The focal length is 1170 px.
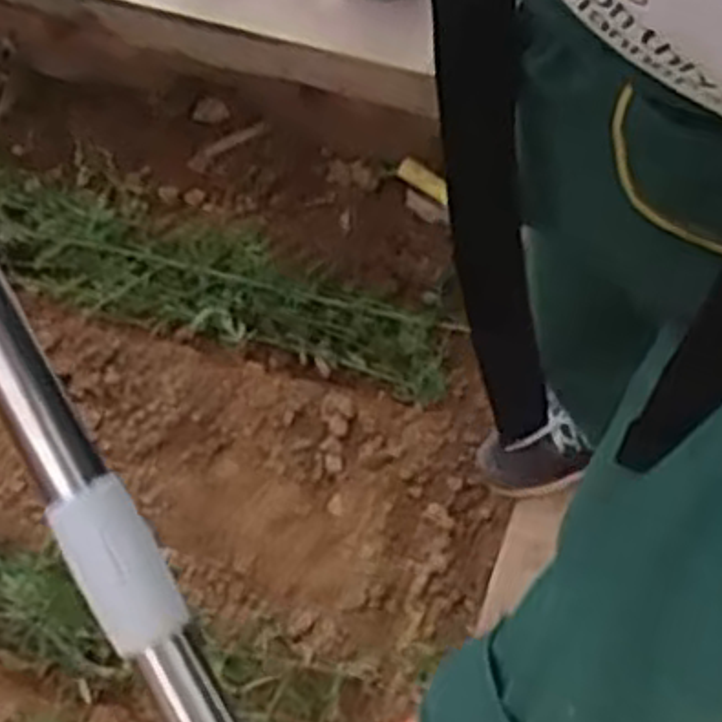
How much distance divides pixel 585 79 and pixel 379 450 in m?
1.007

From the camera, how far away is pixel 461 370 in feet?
4.686

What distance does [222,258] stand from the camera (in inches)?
60.09

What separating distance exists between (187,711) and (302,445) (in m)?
0.979

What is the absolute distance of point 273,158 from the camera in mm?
1610

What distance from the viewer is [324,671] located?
1.275m

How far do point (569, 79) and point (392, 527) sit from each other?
98.1 cm

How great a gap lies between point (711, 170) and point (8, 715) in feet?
3.569

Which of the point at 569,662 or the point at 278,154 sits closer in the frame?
the point at 569,662

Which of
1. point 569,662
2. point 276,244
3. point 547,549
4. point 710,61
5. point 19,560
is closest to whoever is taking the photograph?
point 710,61

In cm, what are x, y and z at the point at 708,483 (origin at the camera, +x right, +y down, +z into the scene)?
(10.1, 3.6, 33.5)

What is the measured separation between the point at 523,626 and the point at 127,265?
1204 millimetres

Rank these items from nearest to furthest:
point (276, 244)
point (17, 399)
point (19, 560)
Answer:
1. point (17, 399)
2. point (19, 560)
3. point (276, 244)

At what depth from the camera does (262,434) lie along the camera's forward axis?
1.426 meters

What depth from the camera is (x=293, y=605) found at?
1335mm

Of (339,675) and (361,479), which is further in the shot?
(361,479)

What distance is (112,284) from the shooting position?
1519 mm

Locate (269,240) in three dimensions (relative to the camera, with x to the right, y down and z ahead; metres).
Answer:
(-0.118, -0.158, 1.534)

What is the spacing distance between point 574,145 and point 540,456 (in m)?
0.774

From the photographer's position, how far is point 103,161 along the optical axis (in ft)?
5.270

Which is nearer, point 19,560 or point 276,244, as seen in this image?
point 19,560

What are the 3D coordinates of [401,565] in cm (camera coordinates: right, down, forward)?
(4.7, 23.3, 134.3)

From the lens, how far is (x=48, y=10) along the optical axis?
138.3cm
